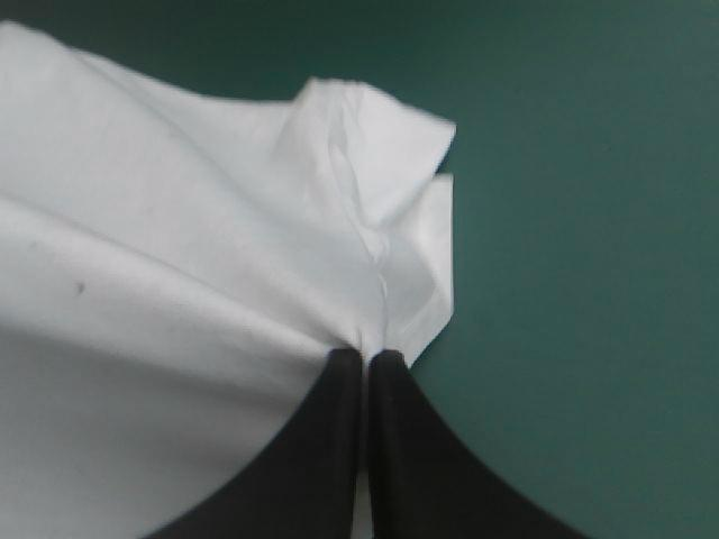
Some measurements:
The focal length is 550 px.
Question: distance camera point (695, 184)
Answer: 33.1 centimeters.

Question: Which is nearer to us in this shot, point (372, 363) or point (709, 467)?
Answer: Point (372, 363).

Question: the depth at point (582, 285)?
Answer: 31.9 centimeters.

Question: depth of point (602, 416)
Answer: 29.9 centimeters.

